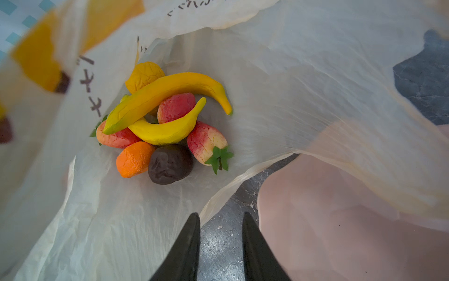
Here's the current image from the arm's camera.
From where the picture was taken, the plastic bag seen at (301, 64) is about 24.5 centimeters away.
For the large banana seen at (180, 83) versus the strawberry seen at (206, 142), closer to the camera is the strawberry.
In reality, the strawberry seen at (206, 142) is 6.4 centimeters wide.
Measured point to point, the large banana seen at (180, 83) and the strawberry seen at (206, 142) are 10.4 centimeters apart.
